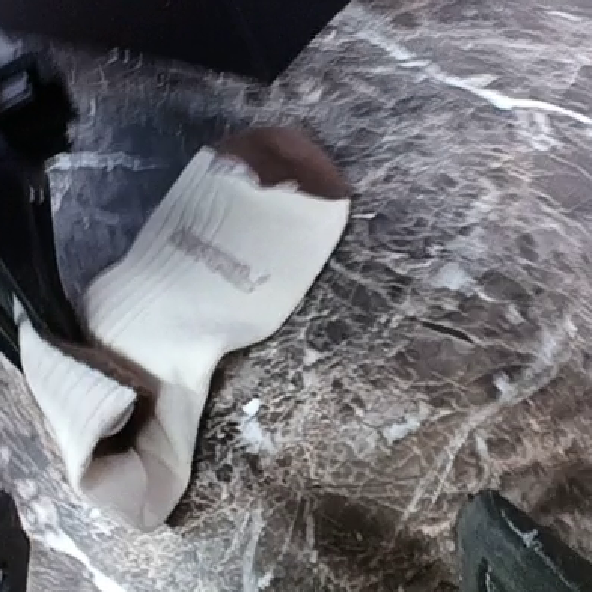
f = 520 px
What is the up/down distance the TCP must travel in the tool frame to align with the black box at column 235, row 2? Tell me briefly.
Move 10.2 centimetres up.
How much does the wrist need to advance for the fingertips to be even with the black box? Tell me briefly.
About 16.9 centimetres along the axis.
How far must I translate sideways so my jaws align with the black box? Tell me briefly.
About 0.3 centimetres to the left.
